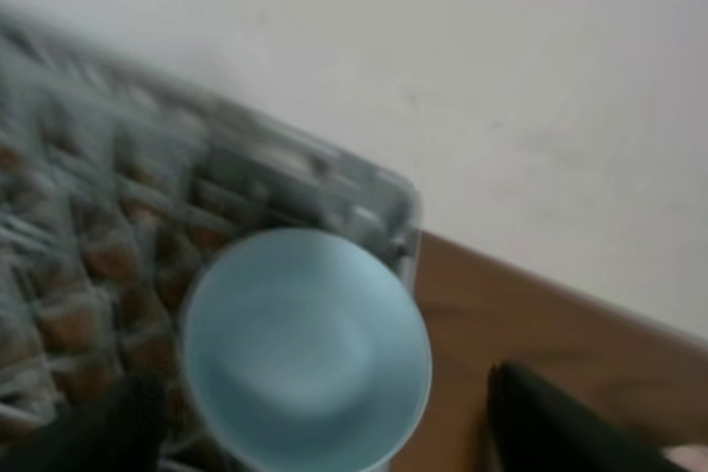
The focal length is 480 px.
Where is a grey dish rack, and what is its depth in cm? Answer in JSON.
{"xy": [61, 176], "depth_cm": 35.2}
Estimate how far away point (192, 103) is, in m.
0.34
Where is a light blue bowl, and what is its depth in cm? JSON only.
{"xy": [307, 345], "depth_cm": 26.2}
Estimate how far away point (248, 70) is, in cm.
36.9
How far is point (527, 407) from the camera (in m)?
0.08
